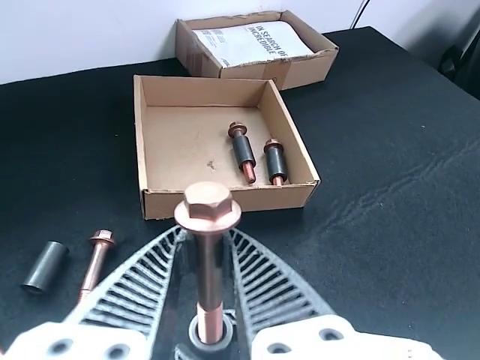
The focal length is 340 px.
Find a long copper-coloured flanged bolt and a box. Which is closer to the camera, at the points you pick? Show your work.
Long copper-coloured flanged bolt: at (102, 240), depth ≈ 25.7 cm
Box: at (184, 114), depth ≈ 38.1 cm
Depths: 25.7 < 38.1
Closer: long copper-coloured flanged bolt
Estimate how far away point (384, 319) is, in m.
0.282
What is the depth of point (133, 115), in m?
0.372
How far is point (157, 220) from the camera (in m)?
0.290
